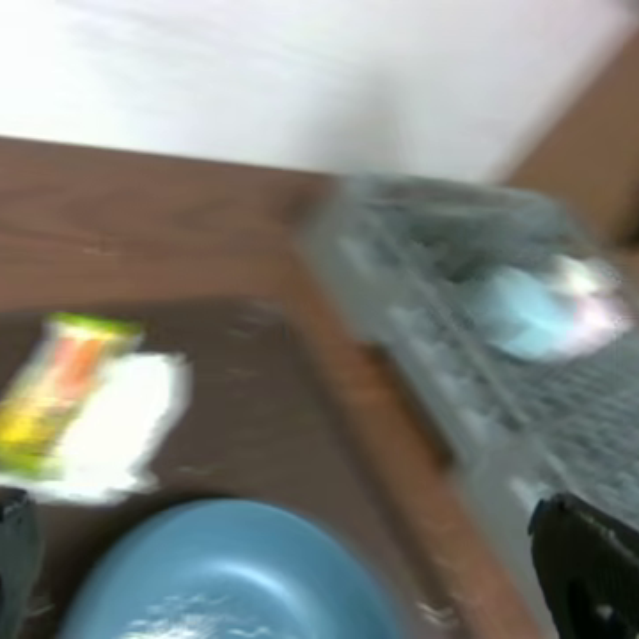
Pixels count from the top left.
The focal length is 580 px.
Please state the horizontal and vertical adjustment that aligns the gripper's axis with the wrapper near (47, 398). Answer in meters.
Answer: 0.153 meters to the left and 0.135 meters down
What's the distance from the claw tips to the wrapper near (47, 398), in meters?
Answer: approx. 0.312 meters
